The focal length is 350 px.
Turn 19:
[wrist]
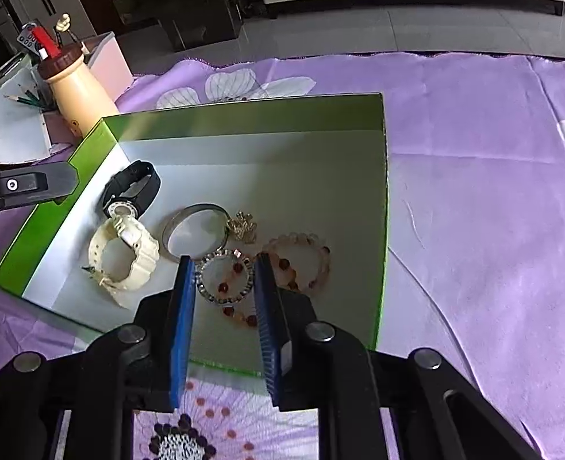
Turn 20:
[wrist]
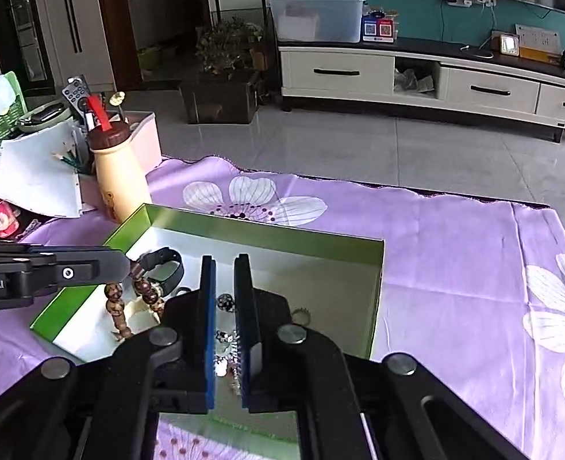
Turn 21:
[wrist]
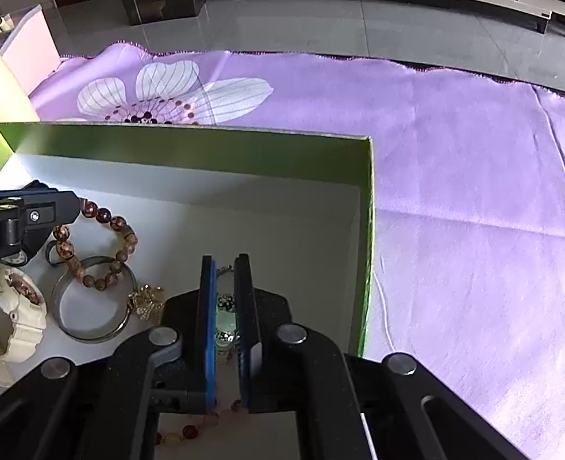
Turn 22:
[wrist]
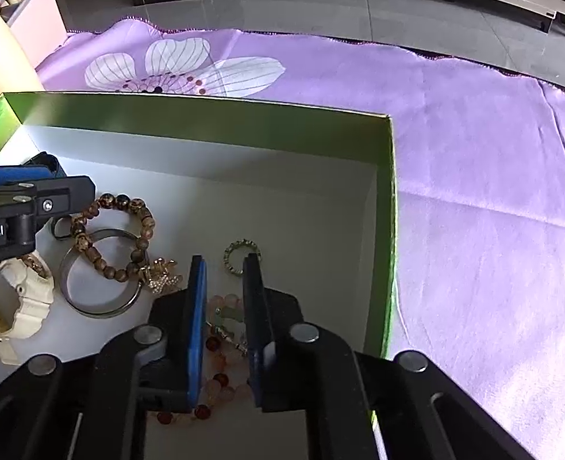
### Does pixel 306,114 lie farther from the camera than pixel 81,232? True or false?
false

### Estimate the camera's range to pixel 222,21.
122.3 centimeters

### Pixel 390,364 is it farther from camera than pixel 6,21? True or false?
false

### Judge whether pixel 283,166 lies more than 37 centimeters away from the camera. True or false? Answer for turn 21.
false

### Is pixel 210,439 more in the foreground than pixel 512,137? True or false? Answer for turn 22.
true

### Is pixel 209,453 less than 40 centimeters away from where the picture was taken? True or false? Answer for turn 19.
true

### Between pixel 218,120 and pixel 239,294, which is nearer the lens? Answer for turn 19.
pixel 239,294

